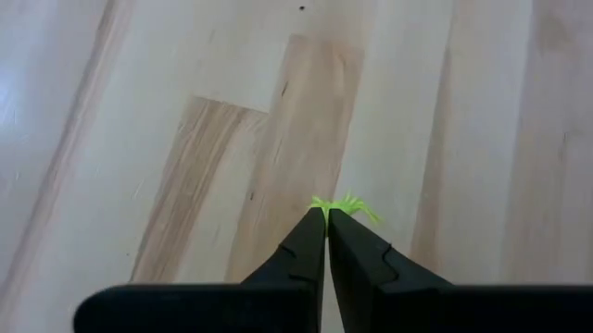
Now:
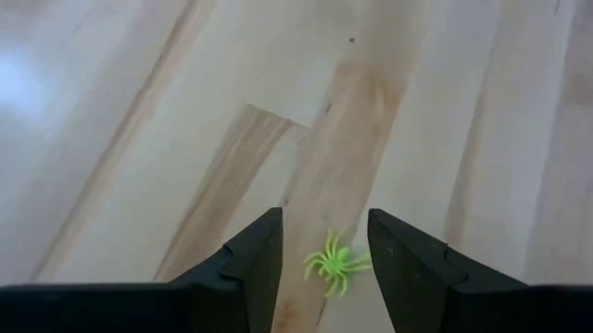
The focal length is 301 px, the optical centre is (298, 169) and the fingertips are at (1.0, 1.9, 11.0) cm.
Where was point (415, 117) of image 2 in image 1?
[379, 85]
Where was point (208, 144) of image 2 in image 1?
[160, 146]
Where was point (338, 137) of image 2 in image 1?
[299, 118]
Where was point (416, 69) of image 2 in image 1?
[375, 31]
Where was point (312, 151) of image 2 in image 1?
[273, 137]
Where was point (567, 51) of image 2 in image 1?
out of view
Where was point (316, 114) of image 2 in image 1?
[272, 96]
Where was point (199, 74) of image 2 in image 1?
[137, 69]
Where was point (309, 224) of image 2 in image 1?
[280, 214]
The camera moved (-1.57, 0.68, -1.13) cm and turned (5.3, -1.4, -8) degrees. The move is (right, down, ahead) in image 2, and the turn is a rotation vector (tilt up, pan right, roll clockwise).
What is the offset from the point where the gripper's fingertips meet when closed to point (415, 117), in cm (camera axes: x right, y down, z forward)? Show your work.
Same point in image 1: (379, 85)
Lens distortion: small
With the camera's turn undone = (379, 85) rotated by (-5.3, 1.4, 8) degrees = (394, 126)
Shift in x = 394 − 415 = -21 px
Pixels from centre = 394 − 298 = 96 px
Depth = (focal length × move right − pixels from centre × move ahead) / shift = (301 × (-1.57) − 96 × (-1.13)) / (-21) = (-472.57 − (-108.48)) / (-21) = -364.09 / (-21) = 17.3 cm
Right of the camera = (x − centre x) × depth / focal length = (415 − 298) × 17.3 / 301 = 6.7 cm
Down from the camera = (y − centre y) × depth / focal length = (117 − 169) × 17.3 / 301 = -3.0 cm
Offset = (right, down, depth) − fingertips = (6.7, -3.0, 17.3) − (1.0, 1.9, 11.0) = (5.7, -4.9, 6.3) cm
Between the fingers? no
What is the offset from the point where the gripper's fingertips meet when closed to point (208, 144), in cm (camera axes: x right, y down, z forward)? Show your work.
Same point in image 1: (160, 146)
Lens distortion: small
With the camera's turn undone = (160, 146) rotated by (-5.3, 1.4, 8) degrees = (172, 156)
Shift in x = 172 − 208 = -36 px
Pixels from centre = 172 − 298 = -126 px
Depth = (focal length × move right − pixels from centre × move ahead) / shift = (301 × (-1.57) − (-126) × (-1.13)) / (-36) = (-472.57 − 142.38) / (-36) = -614.95 / (-36) = 17.1 cm
Right of the camera = (x − centre x) × depth / focal length = (208 − 298) × 17.1 / 301 = -5.1 cm
Down from the camera = (y − centre y) × depth / focal length = (144 − 169) × 17.1 / 301 = -1.4 cm
Offset = (right, down, depth) − fingertips = (-5.1, -1.4, 17.1) − (1.0, 1.9, 11.0) = (-6.1, -3.3, 6.1) cm
Between the fingers? no
